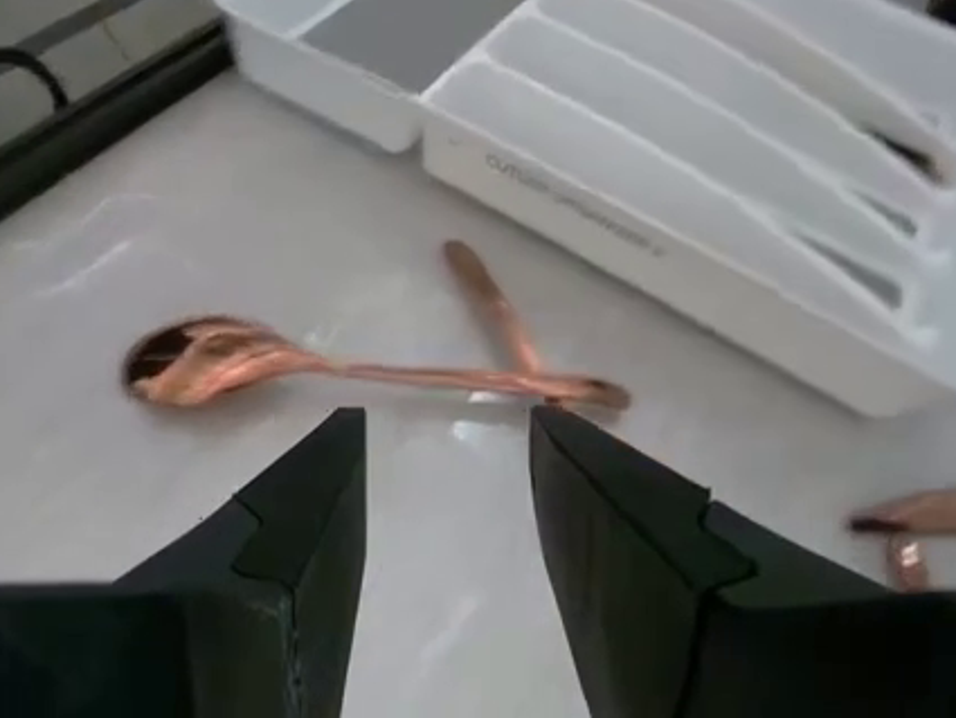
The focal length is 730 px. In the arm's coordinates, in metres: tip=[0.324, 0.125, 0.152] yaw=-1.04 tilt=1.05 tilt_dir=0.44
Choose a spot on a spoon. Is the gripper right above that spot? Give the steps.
Spoon: at (214, 354)
Spot straight below the gripper: (346, 697)
Offset right in the image ≈ -0.057 m
Offset up in the image ≈ 0.117 m
Image right, in the arm's axes = (cos(yaw), sin(yaw)) = (cos(-1.04), sin(-1.04)) = (0.506, -0.862)
Image up, in the arm's axes = (-sin(yaw), cos(yaw)) = (0.862, 0.506)
Move = offset right × image right + offset up × image up = -0.057 × (0.506, -0.862) + 0.117 × (0.862, 0.506) = (0.072, 0.108) m
Goal = tip + move = (0.324, 0.125) + (0.072, 0.108) = (0.396, 0.233) m
Length of the move = √(0.072² + 0.108²) = 0.130 m
Lined up (within 0.02 m)? 0.130 ≥ 0.02, so no
